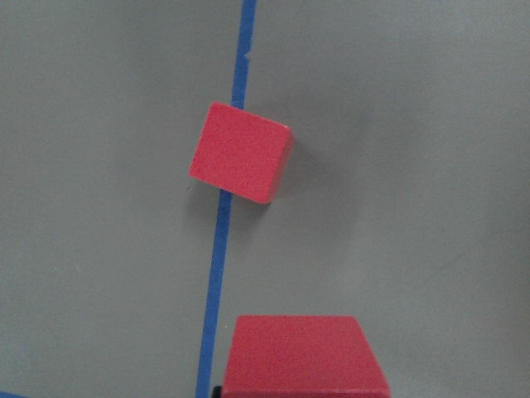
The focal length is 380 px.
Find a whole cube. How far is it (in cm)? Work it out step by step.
Pixel: (243, 148)
Opposite edges: (228, 191), (255, 115)
Span in the image = sqrt((255 - 228)^2 + (191 - 115)^2) = 81 px
Actual span ≈ 4.8 cm
Depth = focal length * actual span / span in the image = 380 * 4.8 / 81 = 22.5 cm
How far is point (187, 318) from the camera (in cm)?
29.1
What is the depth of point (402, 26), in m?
0.259
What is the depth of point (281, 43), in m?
0.272
